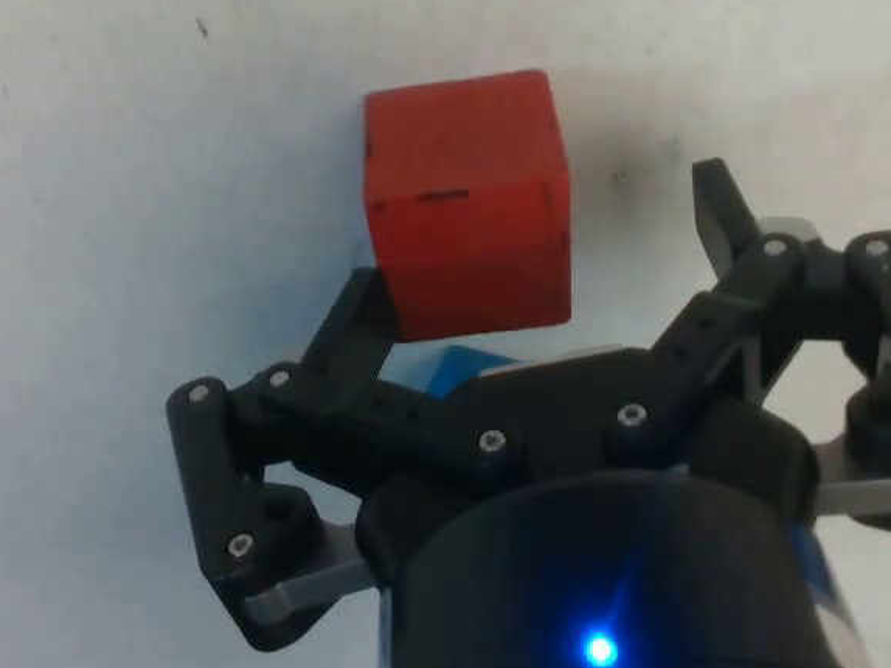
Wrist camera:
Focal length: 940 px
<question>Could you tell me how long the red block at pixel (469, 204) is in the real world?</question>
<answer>6.7 cm</answer>
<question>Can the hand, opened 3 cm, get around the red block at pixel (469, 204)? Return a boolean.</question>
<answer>False</answer>
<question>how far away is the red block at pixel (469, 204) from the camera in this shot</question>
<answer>21.3 cm</answer>
